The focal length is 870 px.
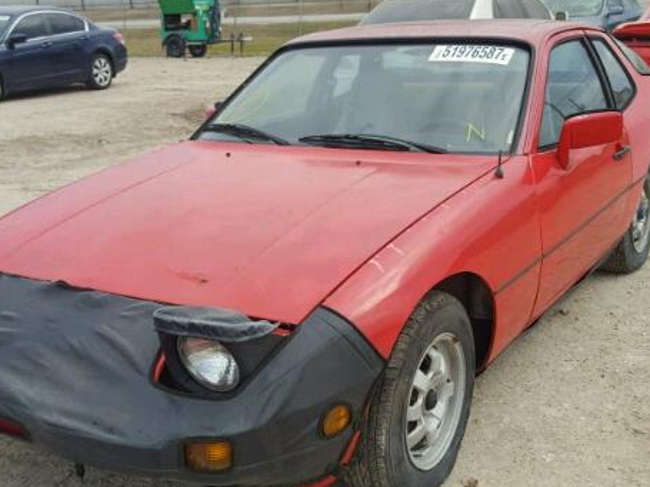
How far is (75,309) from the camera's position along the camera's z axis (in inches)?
102

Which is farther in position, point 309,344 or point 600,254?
point 600,254

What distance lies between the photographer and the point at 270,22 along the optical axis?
1571 inches

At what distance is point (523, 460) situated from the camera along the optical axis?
125 inches

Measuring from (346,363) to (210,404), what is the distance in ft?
1.27

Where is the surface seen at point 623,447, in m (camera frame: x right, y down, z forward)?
(1.11, 0.76, 3.26)

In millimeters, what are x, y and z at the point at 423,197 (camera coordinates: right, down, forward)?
(343, -159, 3052)

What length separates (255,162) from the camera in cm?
359

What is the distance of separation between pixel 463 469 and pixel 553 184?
1.21 meters

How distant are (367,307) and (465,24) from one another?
215cm

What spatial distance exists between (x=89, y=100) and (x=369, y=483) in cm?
1227

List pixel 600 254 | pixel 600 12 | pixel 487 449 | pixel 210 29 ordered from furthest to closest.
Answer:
1. pixel 210 29
2. pixel 600 12
3. pixel 600 254
4. pixel 487 449

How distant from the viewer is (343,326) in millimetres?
2397

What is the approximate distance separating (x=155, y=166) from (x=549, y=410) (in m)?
1.94

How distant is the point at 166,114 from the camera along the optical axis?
12.1 meters

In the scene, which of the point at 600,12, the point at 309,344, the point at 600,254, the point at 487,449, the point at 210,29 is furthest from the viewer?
the point at 210,29

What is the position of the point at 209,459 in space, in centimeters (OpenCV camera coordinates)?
(-30, 57, 224)

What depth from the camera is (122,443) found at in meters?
2.25

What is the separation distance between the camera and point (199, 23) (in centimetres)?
2276

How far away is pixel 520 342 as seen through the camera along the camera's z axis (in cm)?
425

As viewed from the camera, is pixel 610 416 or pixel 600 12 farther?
pixel 600 12

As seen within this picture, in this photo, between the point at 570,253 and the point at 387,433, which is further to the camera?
the point at 570,253

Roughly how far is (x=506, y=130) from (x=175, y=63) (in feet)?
60.5
